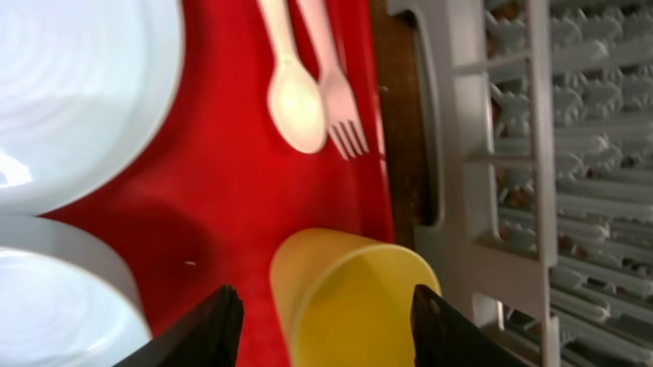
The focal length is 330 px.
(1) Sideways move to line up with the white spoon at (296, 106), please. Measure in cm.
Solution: left by 1.8
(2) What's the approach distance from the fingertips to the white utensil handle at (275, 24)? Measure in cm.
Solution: 13.8
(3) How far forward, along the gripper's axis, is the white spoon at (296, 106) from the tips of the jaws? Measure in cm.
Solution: 12.8
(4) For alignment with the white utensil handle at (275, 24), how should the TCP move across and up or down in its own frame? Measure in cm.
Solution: left by 2.9 and up by 7.1
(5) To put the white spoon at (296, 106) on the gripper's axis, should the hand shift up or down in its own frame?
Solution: up
